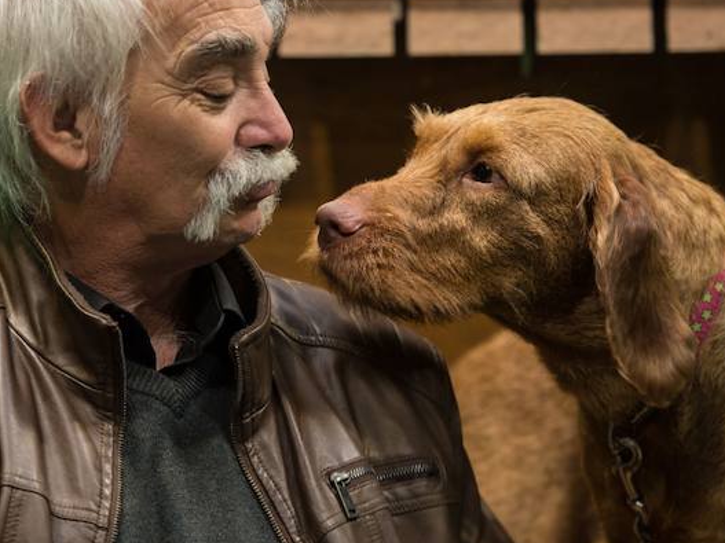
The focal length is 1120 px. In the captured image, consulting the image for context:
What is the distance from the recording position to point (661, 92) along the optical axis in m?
2.80

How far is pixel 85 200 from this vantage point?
1735mm

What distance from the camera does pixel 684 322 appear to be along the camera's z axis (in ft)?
5.85

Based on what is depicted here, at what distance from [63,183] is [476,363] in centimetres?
140

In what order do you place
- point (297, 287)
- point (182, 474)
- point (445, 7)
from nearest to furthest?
point (182, 474), point (297, 287), point (445, 7)

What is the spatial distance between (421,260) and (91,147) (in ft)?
1.82

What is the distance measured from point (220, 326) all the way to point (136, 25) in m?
0.48

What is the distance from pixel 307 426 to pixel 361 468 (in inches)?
4.1

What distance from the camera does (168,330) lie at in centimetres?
183

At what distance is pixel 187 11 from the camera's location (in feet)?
5.47

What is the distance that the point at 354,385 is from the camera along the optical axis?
184 centimetres

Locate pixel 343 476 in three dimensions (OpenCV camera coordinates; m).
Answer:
(-0.03, 0.31, 1.68)

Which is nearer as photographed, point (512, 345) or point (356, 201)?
point (356, 201)

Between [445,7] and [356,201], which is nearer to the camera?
[356,201]

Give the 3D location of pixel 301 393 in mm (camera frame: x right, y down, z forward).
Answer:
(-96, 193, 1762)

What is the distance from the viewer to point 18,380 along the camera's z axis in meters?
1.53

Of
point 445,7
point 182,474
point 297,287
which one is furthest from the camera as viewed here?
point 445,7

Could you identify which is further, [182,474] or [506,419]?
[506,419]

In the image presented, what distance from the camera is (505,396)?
2812 mm

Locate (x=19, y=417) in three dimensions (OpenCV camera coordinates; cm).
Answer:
(-47, 20, 149)

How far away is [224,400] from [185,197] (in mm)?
321

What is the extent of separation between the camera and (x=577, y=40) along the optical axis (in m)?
2.68

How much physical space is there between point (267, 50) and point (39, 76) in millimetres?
366
